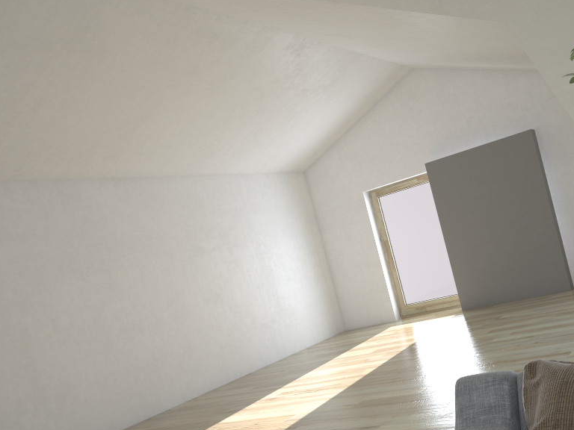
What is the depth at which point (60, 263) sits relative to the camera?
7.16 metres

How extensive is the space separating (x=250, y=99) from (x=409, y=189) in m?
3.40

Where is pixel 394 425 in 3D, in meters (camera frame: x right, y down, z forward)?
(0.72, 1.42, 4.33)

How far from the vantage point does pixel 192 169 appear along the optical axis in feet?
29.3

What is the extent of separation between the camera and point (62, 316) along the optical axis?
699cm

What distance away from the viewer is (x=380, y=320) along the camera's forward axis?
10670 millimetres

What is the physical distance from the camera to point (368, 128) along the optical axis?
10.6 metres

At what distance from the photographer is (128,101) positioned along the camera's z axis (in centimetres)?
691

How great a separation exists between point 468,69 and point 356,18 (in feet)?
13.2

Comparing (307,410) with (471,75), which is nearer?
(307,410)

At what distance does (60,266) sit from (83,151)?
4.00 feet

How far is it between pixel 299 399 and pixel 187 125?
137 inches

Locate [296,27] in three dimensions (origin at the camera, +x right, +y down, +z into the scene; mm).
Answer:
(106, -1884, 6919)

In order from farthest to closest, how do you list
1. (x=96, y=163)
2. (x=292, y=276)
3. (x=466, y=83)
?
(x=292, y=276) → (x=466, y=83) → (x=96, y=163)

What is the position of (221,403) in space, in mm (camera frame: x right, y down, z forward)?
(-711, 2040, 7125)

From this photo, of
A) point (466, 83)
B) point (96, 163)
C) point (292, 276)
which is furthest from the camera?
point (292, 276)

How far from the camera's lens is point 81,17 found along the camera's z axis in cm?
559

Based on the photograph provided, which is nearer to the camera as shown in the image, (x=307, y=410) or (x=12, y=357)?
(x=307, y=410)

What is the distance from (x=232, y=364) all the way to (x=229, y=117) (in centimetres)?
317

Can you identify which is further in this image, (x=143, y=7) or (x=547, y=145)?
(x=547, y=145)

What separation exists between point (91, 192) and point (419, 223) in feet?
16.5

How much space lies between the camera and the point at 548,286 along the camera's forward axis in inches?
345

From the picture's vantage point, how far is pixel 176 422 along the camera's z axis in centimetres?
669
